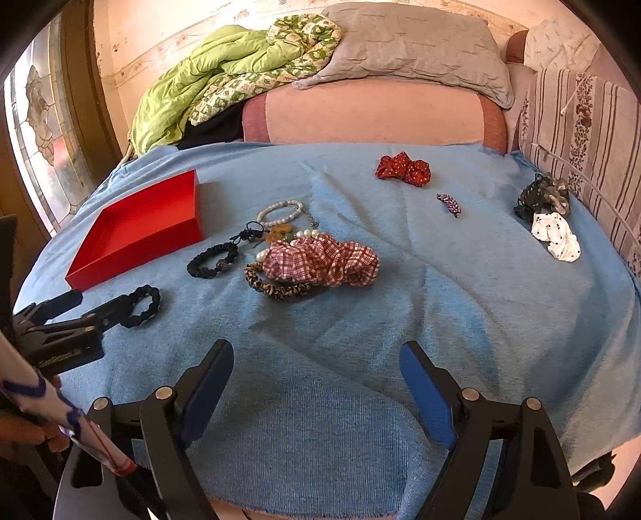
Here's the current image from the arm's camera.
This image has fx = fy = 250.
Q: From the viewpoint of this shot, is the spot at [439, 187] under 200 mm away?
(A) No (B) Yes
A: A
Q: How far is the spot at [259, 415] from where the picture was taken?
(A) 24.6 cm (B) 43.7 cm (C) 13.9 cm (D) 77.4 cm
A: C
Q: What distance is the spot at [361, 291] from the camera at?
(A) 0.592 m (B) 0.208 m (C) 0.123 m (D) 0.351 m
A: B
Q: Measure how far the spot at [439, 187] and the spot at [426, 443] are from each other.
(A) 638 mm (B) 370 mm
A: B
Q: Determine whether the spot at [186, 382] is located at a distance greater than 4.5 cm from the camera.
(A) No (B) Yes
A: B
